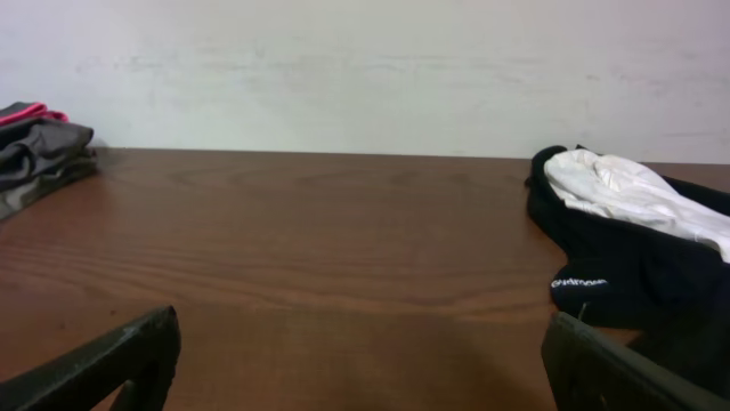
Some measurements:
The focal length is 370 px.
please estimate depth for point (426, 114)
[cm]
Answer:
58.4 centimeters
distance camera point (566, 40)
[cm]
Answer:
51.3 centimeters
What is the distance between the camera and point (586, 69), in cm?
Answer:
52.9 centimeters
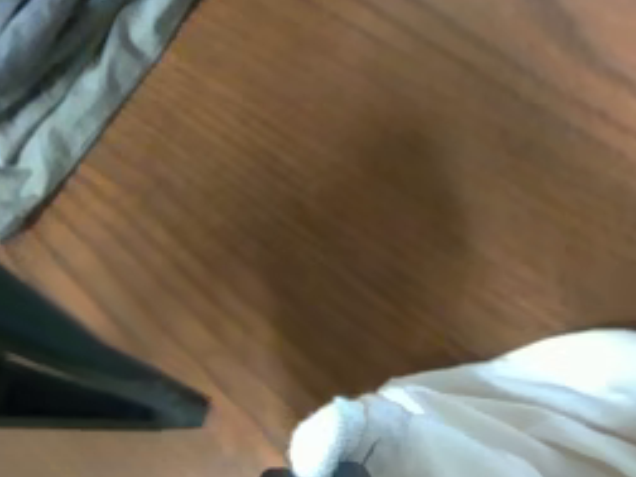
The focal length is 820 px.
please estimate depth for point (281, 397)
[cm]
Answer:
34.3 centimeters
distance camera point (442, 16)
[cm]
Answer:
37.8 centimeters
What is the distance between the camera and point (473, 66), in cm?
Answer:
36.4 centimeters
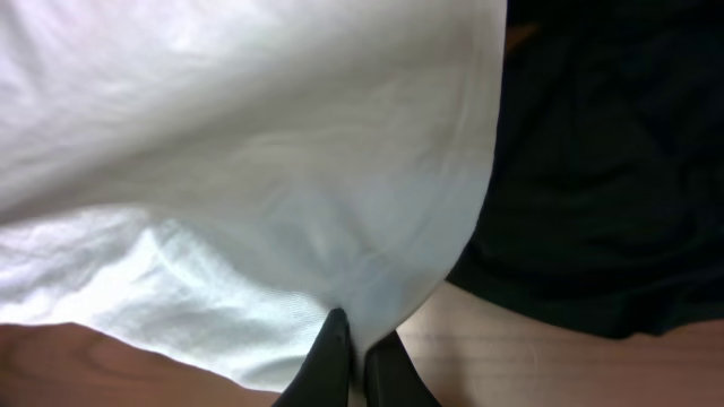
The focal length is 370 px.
please estimate depth for point (468, 346)
[cm]
Answer:
30.7 centimeters
distance camera point (594, 248)
[cm]
Answer:
26.0 centimeters
What is the distance between the camera and point (560, 55), in cm?
Answer:
23.8 centimeters
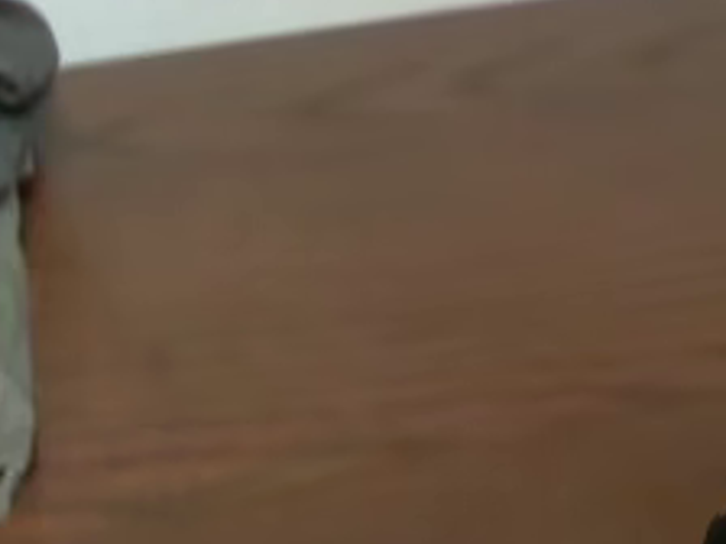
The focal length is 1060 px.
please estimate depth for point (222, 114)
[cm]
Answer:
54.7 centimeters
distance camera point (105, 189)
[cm]
Answer:
48.3 centimeters
What is the distance between the camera and point (432, 506), in cm?
Answer:
33.3 centimeters
